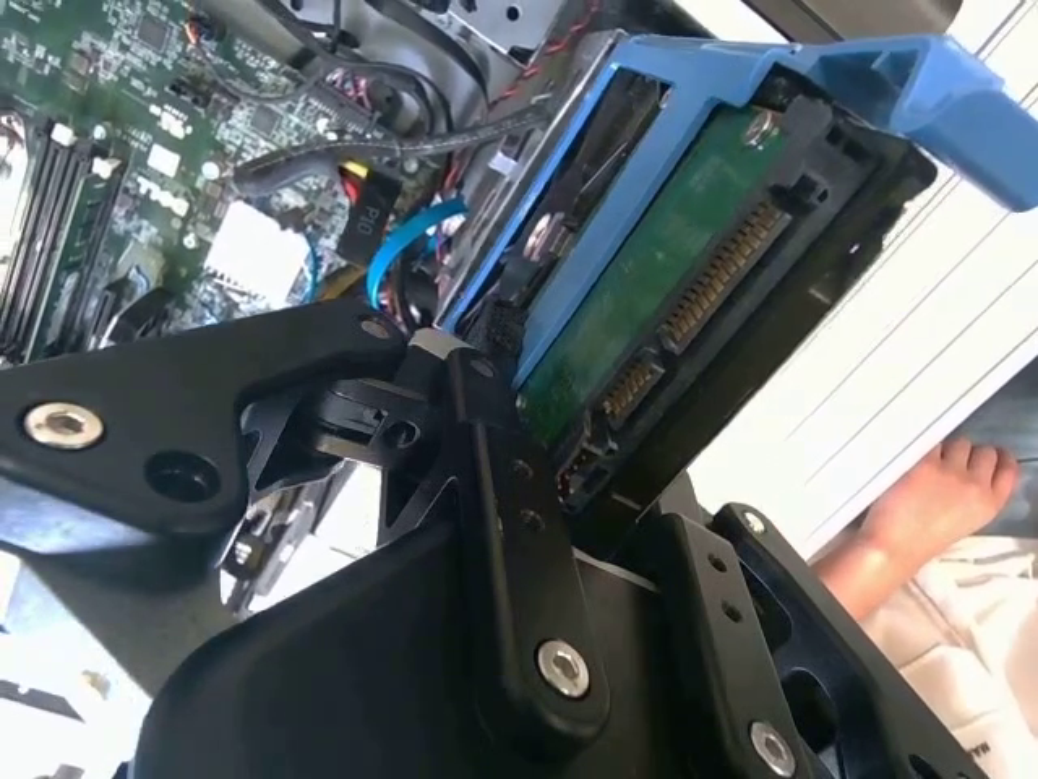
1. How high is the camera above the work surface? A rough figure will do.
~14 inches
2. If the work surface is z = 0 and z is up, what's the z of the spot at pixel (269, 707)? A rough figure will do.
~12 inches
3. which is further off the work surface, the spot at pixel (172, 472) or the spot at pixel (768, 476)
the spot at pixel (172, 472)
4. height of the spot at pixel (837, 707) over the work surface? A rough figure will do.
~11 inches
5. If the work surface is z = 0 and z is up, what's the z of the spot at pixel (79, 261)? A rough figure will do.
~0 inches
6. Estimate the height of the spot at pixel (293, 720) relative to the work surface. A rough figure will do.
~12 inches
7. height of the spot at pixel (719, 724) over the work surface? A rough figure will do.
~12 inches
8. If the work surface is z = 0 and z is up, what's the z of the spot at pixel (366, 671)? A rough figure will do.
~12 inches
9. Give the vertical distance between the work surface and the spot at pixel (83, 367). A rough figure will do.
~11 inches
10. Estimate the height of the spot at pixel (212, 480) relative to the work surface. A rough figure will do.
~11 inches
